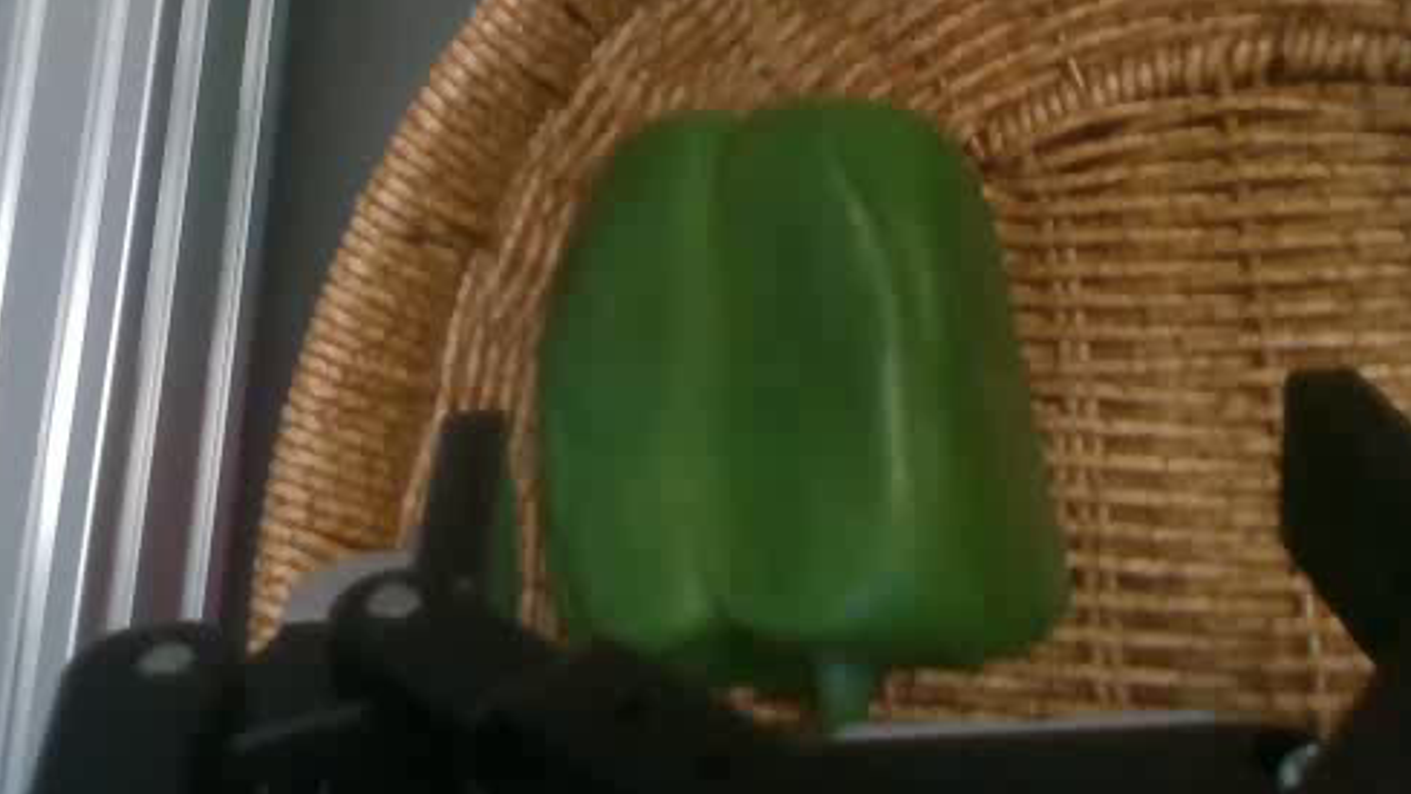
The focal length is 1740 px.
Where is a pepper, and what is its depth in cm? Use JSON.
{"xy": [800, 388], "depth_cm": 22.5}
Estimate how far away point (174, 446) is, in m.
0.423
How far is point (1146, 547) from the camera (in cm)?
25.9
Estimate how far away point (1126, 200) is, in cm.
27.0
